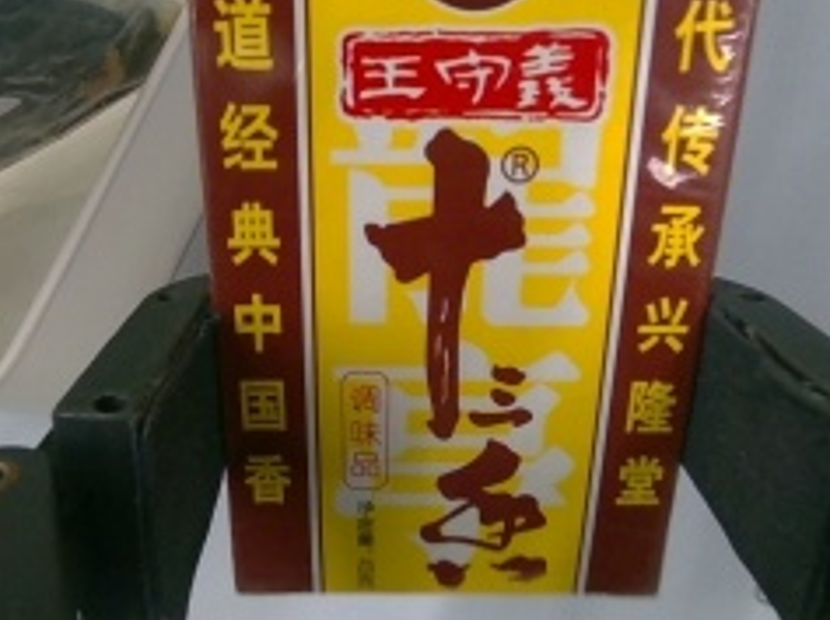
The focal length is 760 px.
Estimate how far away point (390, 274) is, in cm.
8.5
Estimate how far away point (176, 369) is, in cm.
7.6
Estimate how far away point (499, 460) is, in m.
0.092
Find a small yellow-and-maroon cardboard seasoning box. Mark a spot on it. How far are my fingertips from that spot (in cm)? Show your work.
Where the fingertips would meet: pixel (441, 327), depth ≈ 11.2 cm
Small yellow-and-maroon cardboard seasoning box: pixel (471, 71), depth ≈ 7.8 cm
Forward = object depth − fingertip depth = 7.8 − 11.2 = -3.4 cm
Right of the fingertips ≈ 0.0 cm
Down from the fingertips ≈ -2.8 cm
Total distance = √(forward² + right² + down²) = √((-3.4)² + 0.0² + (-2.8)²) = 4.4 cm
